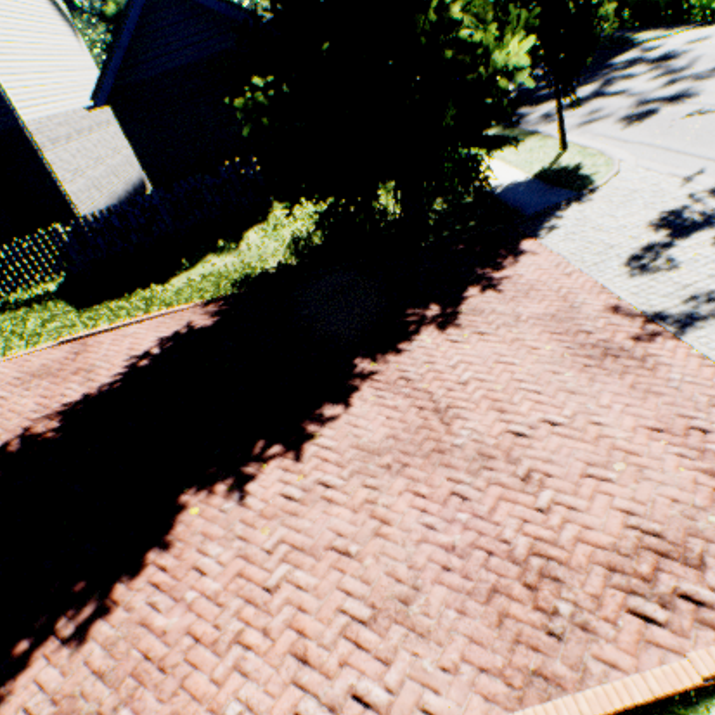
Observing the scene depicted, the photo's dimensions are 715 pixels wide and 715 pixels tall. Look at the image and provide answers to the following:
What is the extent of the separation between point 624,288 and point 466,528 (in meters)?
5.48

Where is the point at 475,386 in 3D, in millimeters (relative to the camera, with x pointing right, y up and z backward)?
(1562, -418, -7158)

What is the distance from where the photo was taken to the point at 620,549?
449cm

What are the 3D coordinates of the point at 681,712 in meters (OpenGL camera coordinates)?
(2.15, -2.36, -3.33)

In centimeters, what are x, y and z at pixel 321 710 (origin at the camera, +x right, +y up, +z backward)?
(-26, -260, -386)

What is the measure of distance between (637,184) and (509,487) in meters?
9.46

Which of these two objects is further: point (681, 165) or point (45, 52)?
point (45, 52)

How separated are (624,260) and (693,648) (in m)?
7.14

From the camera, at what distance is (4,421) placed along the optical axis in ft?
30.7

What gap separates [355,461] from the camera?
634cm

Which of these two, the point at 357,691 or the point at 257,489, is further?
the point at 257,489

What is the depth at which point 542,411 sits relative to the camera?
252 inches

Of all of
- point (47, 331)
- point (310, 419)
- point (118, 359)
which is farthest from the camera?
point (47, 331)

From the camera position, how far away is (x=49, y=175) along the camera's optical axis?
17363 mm

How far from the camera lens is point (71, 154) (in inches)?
749

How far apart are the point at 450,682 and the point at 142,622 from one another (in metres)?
2.85

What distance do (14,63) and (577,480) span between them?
19715 mm

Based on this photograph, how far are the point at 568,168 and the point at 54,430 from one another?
12.9 meters

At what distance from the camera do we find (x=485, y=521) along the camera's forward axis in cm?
510

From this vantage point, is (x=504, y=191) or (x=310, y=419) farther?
(x=504, y=191)

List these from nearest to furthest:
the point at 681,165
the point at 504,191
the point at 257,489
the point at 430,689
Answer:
1. the point at 430,689
2. the point at 257,489
3. the point at 681,165
4. the point at 504,191

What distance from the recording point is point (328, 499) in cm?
586

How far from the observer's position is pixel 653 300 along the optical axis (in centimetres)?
804
